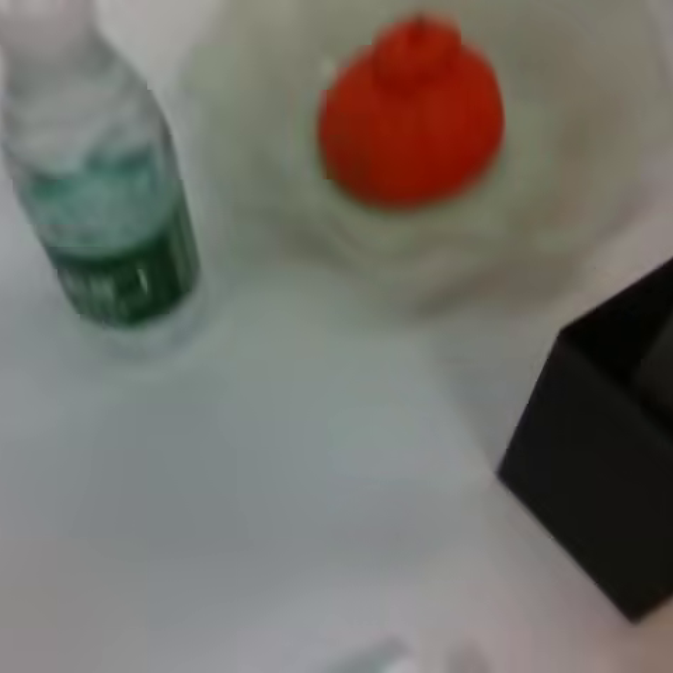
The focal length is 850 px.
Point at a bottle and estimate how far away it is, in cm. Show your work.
Pixel: (89, 153)
Endpoints: (15, 188), (173, 148)
Apparent size = sqrt((173 - 15)^2 + (188 - 148)^2) = 163 px
Actual size ≈ 5.9 cm
Depth = focal length * actual size / apparent size = 850 * 5.9 / 163 = 30.8 cm
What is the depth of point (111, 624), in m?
0.326
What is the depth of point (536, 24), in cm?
44.3
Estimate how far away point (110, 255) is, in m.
0.317
